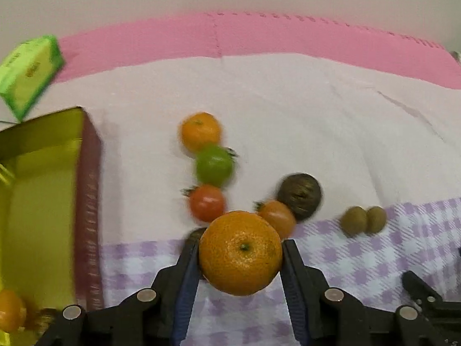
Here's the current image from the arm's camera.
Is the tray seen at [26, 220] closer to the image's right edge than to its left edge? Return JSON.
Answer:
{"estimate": "no"}
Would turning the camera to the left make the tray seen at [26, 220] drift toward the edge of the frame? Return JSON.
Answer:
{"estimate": "no"}
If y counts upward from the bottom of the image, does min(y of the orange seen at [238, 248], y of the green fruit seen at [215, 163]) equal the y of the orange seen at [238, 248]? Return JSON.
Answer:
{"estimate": "yes"}
